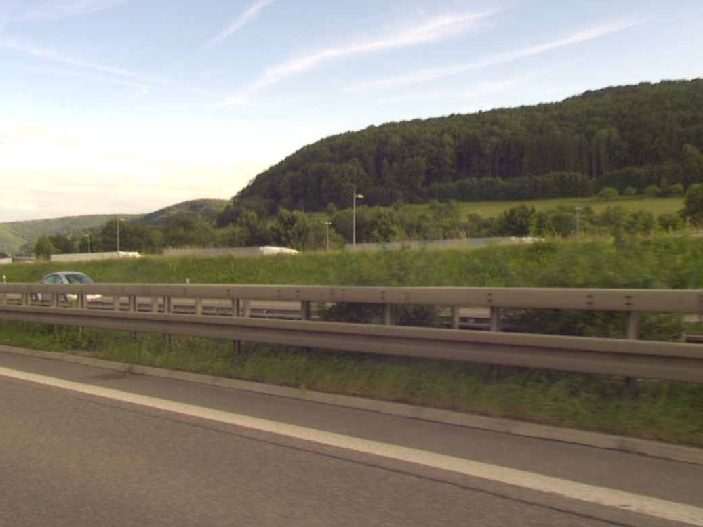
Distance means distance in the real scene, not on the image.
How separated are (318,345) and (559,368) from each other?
9.46 feet

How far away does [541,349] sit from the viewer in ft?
20.9

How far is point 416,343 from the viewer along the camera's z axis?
720 cm

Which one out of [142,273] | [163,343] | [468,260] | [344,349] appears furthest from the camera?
[142,273]

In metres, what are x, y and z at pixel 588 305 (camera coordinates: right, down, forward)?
(2.14, 0.37, 6.22)

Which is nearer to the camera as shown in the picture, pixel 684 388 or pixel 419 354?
pixel 684 388

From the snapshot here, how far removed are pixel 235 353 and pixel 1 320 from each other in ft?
20.6

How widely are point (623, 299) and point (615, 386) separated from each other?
3.42 ft

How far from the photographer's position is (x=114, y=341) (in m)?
12.1

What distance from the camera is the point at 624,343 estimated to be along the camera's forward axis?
5.77 metres

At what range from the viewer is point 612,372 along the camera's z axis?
19.3ft

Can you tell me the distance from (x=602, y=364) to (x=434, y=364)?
6.45 feet

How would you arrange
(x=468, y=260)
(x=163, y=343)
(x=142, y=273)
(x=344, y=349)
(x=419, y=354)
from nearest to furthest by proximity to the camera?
(x=419, y=354)
(x=344, y=349)
(x=163, y=343)
(x=468, y=260)
(x=142, y=273)

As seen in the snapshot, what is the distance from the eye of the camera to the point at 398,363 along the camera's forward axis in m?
7.74

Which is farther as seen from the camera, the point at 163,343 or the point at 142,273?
the point at 142,273

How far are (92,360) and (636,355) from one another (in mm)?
8225

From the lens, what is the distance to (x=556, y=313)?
24.5 ft

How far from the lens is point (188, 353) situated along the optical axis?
35.3 ft

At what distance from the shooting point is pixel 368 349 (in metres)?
7.49

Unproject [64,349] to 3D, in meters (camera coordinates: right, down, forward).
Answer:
(-5.28, 1.54, 12.17)

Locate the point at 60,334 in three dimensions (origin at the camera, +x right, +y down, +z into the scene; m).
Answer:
(-5.61, 1.33, 12.78)

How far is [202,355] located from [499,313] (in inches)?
191
